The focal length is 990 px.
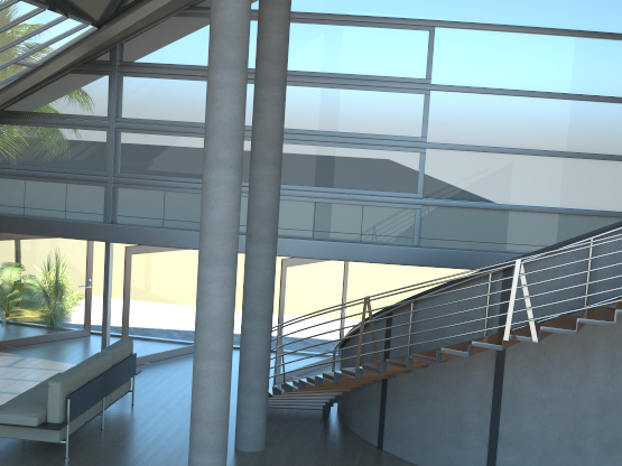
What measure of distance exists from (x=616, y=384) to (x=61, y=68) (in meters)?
10.1

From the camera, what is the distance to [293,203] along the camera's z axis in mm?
15764

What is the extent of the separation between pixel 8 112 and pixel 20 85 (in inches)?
50.3

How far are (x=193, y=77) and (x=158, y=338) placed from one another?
4.33 metres

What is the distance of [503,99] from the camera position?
50.6 feet

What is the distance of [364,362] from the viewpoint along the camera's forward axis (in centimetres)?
1282

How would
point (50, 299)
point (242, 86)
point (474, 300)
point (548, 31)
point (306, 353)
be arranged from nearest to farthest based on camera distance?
point (242, 86) → point (474, 300) → point (548, 31) → point (306, 353) → point (50, 299)

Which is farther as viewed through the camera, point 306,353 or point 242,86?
point 306,353

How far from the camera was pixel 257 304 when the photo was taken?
38.9ft

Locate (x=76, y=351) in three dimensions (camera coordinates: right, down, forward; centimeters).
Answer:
(-399, 202, 1700)

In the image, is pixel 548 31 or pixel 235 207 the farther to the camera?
pixel 548 31

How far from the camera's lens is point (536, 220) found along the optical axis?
51.2ft

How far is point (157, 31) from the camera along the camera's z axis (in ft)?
52.2

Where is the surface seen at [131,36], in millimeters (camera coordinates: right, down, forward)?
(-2832, -3106, 15924)

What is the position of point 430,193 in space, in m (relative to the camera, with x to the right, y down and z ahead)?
(1.88, -0.62, 15.59)

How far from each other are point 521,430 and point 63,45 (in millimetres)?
8589

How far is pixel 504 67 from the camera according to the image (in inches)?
605

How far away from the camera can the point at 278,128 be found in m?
11.7

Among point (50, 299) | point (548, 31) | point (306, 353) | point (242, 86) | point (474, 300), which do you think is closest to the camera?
point (242, 86)

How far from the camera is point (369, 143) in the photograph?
15514 mm

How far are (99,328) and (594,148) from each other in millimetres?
9662

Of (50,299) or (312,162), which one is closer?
(312,162)

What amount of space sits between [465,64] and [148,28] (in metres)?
5.02
